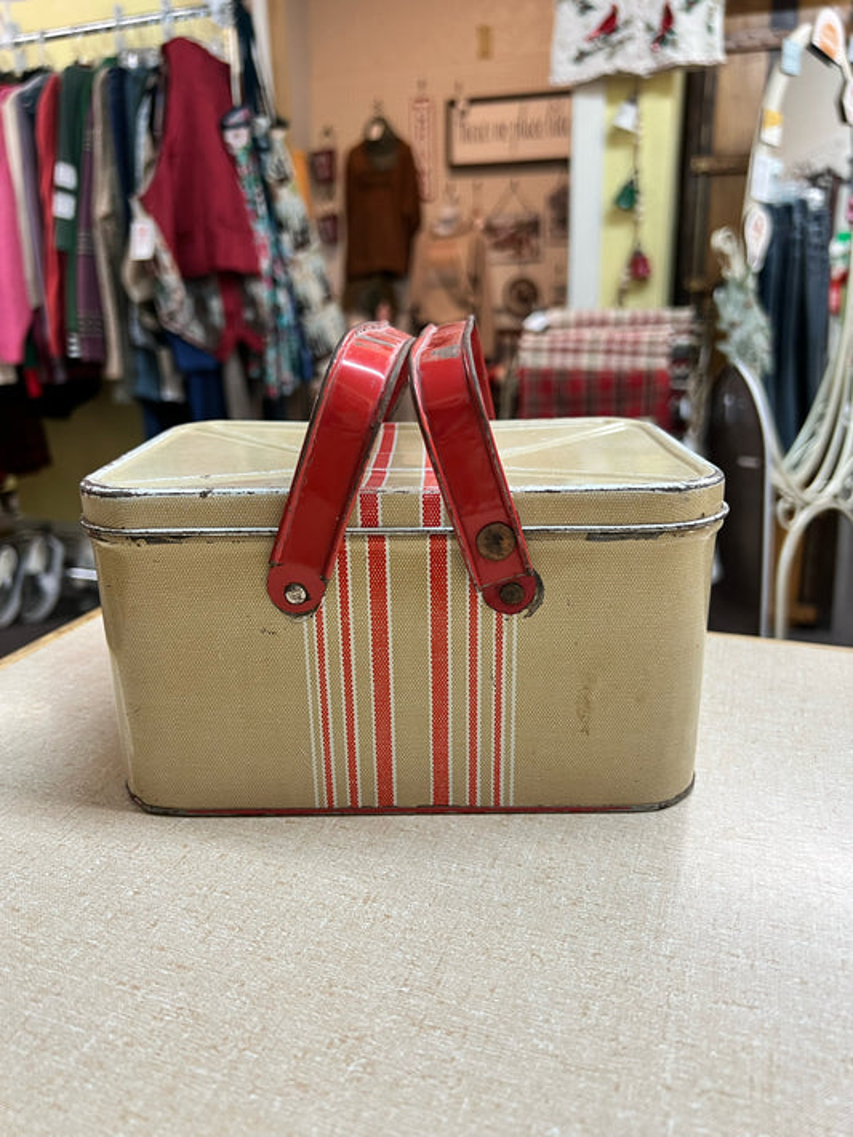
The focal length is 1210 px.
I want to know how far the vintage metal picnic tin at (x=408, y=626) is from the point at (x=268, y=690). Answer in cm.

8 centimeters

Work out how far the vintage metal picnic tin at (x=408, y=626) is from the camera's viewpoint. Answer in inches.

25 inches

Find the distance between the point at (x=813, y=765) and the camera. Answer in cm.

72 centimeters

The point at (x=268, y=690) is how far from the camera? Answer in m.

0.65 meters

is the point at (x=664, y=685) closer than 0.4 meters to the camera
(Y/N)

N

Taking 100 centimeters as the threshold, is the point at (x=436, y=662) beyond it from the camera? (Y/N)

N

